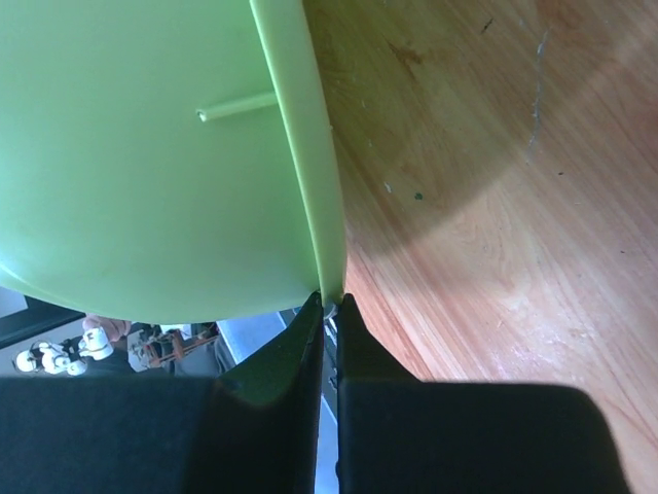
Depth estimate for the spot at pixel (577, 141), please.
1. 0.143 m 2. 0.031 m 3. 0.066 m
1

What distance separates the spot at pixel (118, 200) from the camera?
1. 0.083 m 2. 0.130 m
2

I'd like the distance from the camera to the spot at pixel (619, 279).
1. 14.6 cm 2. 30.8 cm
1

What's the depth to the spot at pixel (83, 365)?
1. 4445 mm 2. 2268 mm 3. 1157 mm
3

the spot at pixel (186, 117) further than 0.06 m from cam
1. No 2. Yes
2

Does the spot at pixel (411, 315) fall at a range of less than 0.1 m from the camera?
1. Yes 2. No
2

